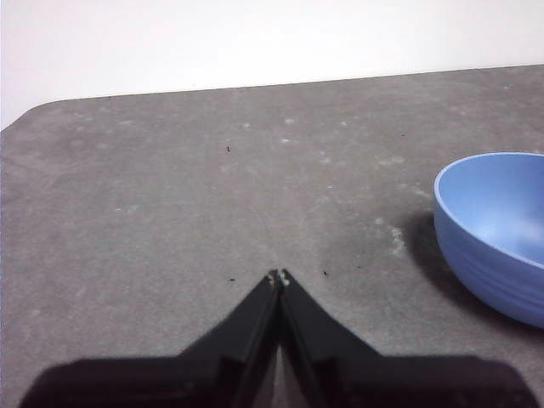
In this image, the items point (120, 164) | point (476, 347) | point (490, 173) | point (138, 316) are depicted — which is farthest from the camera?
point (120, 164)

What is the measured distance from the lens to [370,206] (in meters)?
0.387

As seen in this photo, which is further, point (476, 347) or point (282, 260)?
point (282, 260)

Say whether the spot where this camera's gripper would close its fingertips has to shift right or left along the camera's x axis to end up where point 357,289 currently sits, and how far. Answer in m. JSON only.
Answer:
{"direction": "right", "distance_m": 0.060}

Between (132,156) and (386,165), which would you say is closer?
(386,165)

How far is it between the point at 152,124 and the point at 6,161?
0.201m

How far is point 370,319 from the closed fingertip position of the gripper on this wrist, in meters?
0.160

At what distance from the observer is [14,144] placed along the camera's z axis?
561 mm

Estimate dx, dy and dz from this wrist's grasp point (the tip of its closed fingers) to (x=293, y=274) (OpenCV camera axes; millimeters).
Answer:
(12, 30, 177)

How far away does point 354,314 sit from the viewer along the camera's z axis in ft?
0.896

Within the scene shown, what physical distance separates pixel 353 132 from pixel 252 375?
0.503m

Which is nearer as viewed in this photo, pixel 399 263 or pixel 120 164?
pixel 399 263

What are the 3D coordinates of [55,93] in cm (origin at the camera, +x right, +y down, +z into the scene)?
(-41.8, -21.0, 72.8)

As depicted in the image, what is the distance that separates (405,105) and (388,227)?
1.143 ft

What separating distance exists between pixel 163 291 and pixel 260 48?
570 mm

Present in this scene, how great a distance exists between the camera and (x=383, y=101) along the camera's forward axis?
655 millimetres

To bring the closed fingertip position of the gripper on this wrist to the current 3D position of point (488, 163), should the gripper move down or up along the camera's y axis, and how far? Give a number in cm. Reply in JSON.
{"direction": "up", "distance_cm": 5.9}

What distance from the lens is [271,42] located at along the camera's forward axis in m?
0.732

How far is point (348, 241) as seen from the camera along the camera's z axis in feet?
1.123

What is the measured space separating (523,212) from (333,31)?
21.48 inches

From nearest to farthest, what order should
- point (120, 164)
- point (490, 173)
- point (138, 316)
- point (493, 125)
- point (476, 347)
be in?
point (476, 347) < point (138, 316) < point (490, 173) < point (120, 164) < point (493, 125)

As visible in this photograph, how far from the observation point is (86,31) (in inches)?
26.86

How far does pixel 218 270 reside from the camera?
317 millimetres

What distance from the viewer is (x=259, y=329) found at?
90mm

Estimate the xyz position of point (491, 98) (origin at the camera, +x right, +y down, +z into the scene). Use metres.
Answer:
(0.356, -0.178, 0.648)

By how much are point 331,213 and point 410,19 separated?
0.548 meters

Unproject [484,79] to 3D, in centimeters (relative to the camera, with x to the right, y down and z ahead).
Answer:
(39.1, -23.7, 73.5)
